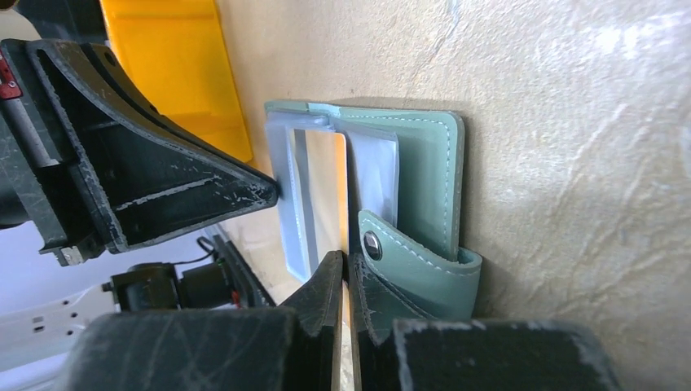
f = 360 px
Input: How far off is the card holder at column 420, row 264 from the hand's fingertips in millimeters?
Output: about 55 mm
